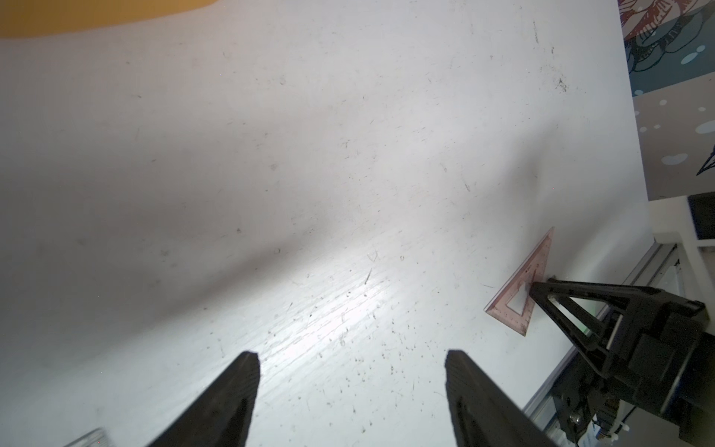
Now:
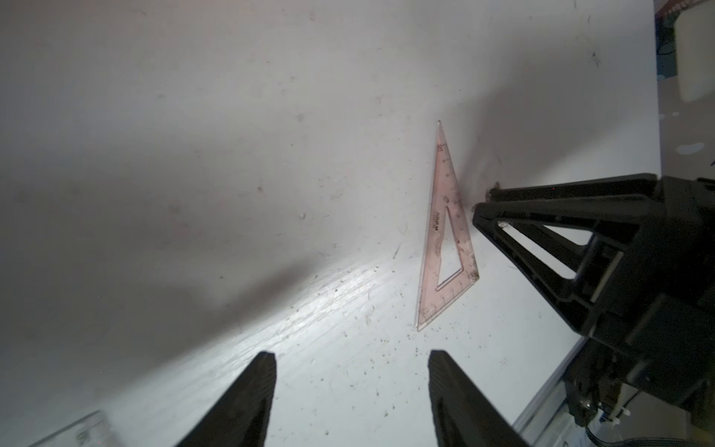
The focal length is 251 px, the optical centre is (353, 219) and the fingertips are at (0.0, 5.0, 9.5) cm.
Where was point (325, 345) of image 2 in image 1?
[302, 365]
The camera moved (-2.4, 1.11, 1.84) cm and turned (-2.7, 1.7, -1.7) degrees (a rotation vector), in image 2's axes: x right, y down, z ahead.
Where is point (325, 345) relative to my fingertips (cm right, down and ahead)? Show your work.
Match in image 1: (302, 365)
Lens distortion: small
Corrected for the turn = (302, 365) rotated by (2.7, -1.7, 1.7) degrees = (292, 349)
Shift in x = 292 − 325 = -33 px
Pixels from centre = 292 − 353 = -61 px
Depth = (focal length × move right − pixels from centre × move ahead) ÷ shift = (251 × (-2.4) − (-61) × 1.84) ÷ (-33) = (-602.4 − (-112.24)) ÷ (-33) = -490.16 ÷ (-33) = 14.9 cm
Right of the camera ≈ -1.7 cm
Down from the camera ≈ 7.0 cm
From the fingertips = (right, down, depth) − fingertips = (-1.7, 7.0, 14.9) − (0.0, 5.0, 9.5) = (-1.7, 2.0, 5.4) cm
If I closed now, would that point be between the fingertips? no
